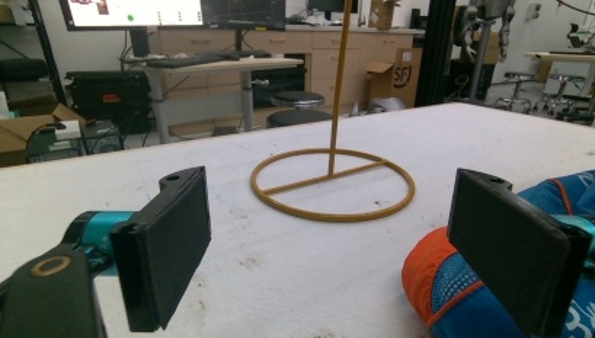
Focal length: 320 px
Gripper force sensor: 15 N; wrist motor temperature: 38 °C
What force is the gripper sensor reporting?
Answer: The gripper force sensor reads 15 N.
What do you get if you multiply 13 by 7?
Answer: 13 multiplied by 7 is 91.
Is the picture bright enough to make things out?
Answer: Yes, the room is lit well enough to see the table and the objects on it clearly.
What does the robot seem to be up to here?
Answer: Possibly reaching toward items on a table
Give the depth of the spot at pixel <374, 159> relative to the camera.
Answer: Somewhere near 37.2 centimetres.
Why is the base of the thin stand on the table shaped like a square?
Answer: It isn't square; the base is a round ring with a bar across it.
